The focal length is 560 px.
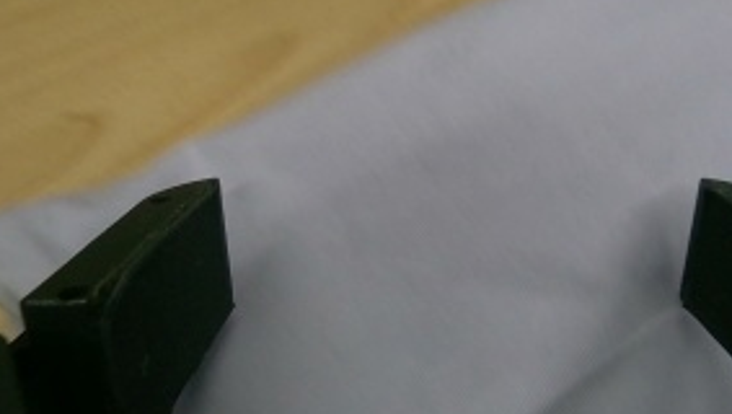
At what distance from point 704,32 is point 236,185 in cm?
12.0

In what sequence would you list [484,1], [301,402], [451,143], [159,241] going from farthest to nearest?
[484,1] > [451,143] > [301,402] > [159,241]

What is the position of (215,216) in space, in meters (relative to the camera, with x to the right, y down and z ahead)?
(-0.023, 0.001, 0.089)

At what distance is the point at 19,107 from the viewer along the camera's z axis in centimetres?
13.3

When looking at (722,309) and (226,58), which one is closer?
(722,309)

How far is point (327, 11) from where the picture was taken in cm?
14.6

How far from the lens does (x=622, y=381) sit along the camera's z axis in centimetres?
10.0

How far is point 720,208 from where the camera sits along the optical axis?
81 millimetres

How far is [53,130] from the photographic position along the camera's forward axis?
0.426 ft

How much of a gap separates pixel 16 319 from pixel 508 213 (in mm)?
97

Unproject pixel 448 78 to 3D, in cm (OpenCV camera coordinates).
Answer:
(2.0, -3.0, 13.0)

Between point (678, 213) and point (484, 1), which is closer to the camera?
point (678, 213)

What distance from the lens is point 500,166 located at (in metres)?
0.12

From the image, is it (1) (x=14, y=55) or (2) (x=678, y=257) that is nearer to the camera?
(2) (x=678, y=257)

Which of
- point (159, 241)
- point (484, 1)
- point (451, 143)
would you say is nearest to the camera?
point (159, 241)

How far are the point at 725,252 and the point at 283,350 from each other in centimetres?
7.5

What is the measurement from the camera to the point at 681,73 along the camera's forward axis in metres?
0.13

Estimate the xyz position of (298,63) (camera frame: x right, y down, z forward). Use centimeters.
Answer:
(-1.6, -3.5, 13.8)

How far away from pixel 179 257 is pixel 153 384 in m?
0.02

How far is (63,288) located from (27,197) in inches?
2.68

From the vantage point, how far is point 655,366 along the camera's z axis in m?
0.10

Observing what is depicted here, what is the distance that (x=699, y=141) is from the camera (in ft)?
0.39

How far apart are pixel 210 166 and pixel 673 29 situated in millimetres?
117
